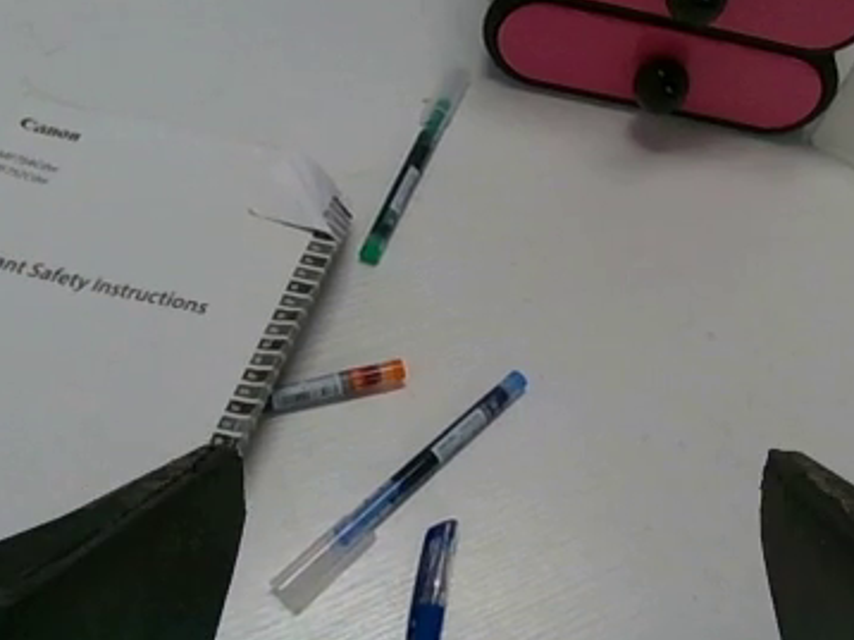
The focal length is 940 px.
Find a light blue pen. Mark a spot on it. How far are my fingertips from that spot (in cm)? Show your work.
Where the fingertips would meet: pixel (496, 470), depth ~ 14.9 cm
Light blue pen: pixel (306, 576), depth ~ 36.5 cm
Forward = object depth - fingertip depth = 36.5 - 14.9 = 21.6 cm
Right of the fingertips ~ -8.2 cm
Down from the fingertips ~ 6.6 cm
Straight-line distance = sqrt(forward**2 + right**2 + down**2) = sqrt(21.6**2 + (-8.2)**2 + 6.6**2) = 24.0 cm
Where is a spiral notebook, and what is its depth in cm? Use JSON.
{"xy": [48, 302], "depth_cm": 40.9}
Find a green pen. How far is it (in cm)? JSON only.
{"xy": [444, 103], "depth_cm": 50.7}
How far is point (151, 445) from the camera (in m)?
0.382
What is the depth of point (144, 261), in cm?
42.2
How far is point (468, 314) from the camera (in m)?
0.445
